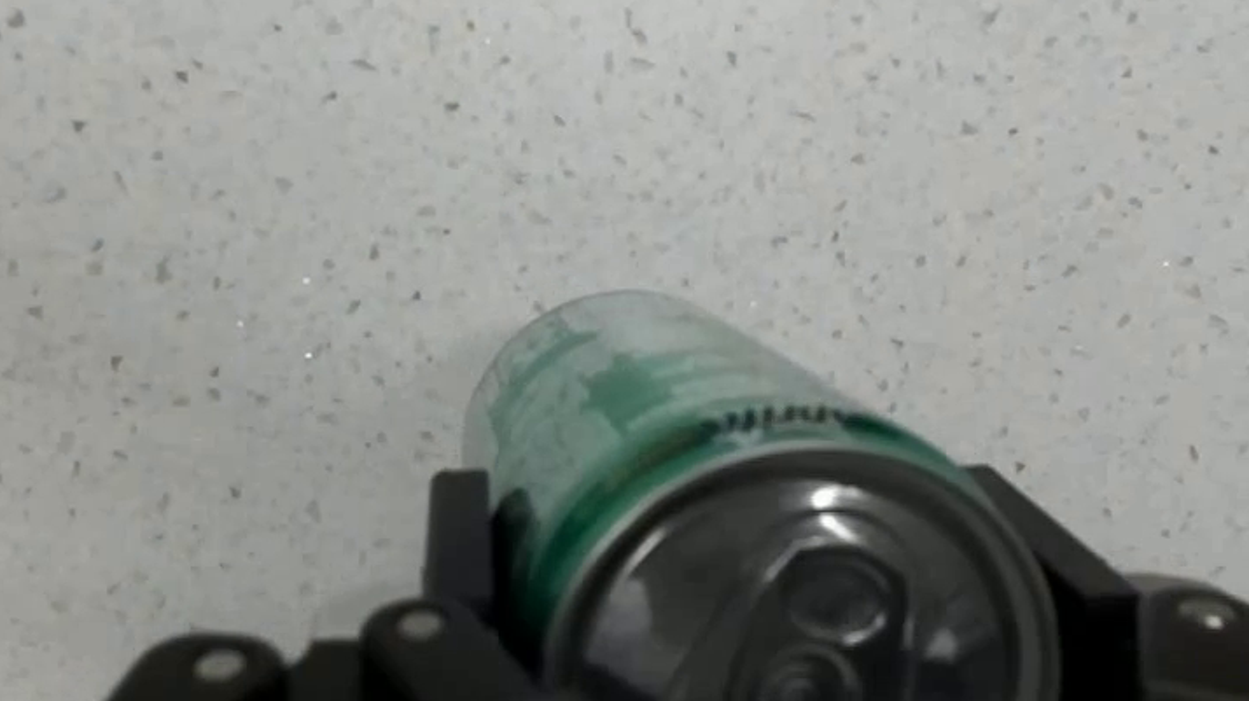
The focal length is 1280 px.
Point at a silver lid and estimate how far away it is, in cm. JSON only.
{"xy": [809, 616], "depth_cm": 13.9}
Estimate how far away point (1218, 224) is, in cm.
26.7
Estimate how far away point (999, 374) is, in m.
0.270
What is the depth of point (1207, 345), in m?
0.273
